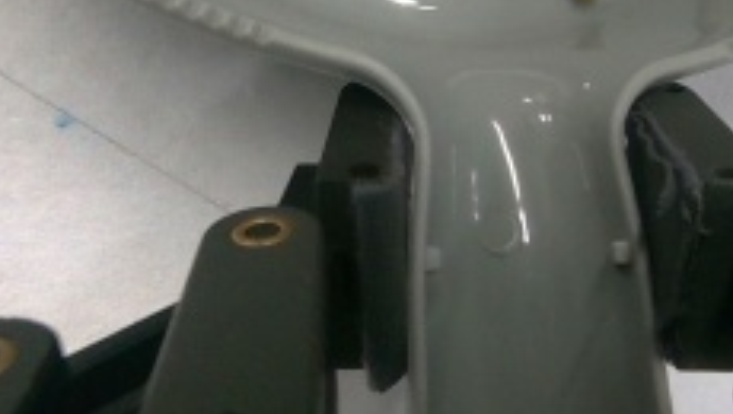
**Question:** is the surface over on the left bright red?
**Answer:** No, it's a pale whitish grey.

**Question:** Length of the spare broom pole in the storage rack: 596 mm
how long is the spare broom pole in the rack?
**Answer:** The spare broom pole is 596 mm long.

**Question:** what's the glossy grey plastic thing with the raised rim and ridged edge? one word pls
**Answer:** Dustpan

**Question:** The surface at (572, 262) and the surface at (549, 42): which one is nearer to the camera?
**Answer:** The surface at (572, 262)

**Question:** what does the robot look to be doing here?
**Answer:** It seems to be gripping a grey dustpan by its handle, or about to.

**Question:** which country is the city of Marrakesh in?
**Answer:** Marrakesh is in Morocco.

